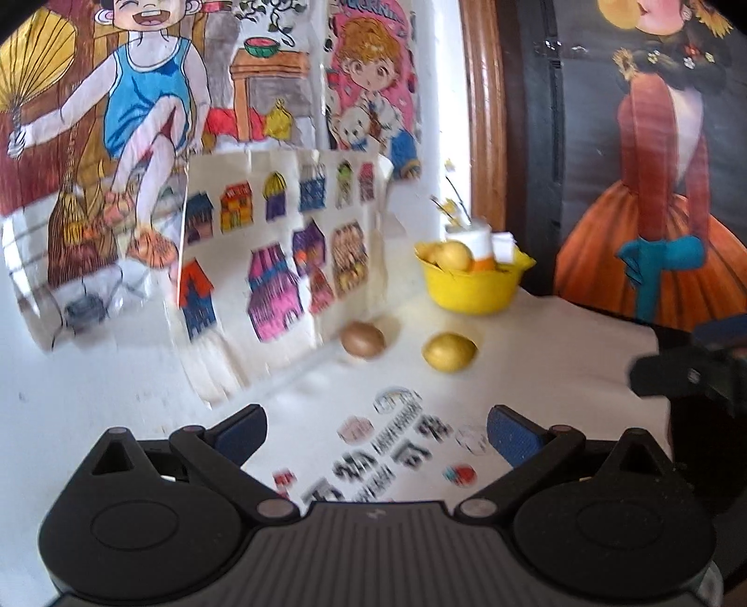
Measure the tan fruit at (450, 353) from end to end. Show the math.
True span ~ 6.2 cm
Edge pixels: (430, 339), (468, 365)
Span in the image = sqrt((468 - 430)**2 + (365 - 339)**2) = 46 px
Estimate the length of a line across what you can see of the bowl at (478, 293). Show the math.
True span ~ 17.0 cm
Edge pixels: (426, 288), (521, 279)
Span in the image = sqrt((521 - 426)**2 + (288 - 279)**2) = 95 px
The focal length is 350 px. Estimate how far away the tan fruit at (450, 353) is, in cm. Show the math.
Distance = focal length * true span / span in the image = 350 * 6.2 / 46 = 47.2 cm
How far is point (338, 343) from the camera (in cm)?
52.5
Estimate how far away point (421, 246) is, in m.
0.66
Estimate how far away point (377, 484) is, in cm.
30.9
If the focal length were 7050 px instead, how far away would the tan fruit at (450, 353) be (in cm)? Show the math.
Distance = focal length * true span / span in the image = 7050 * 6.2 / 46 = 950.2 cm
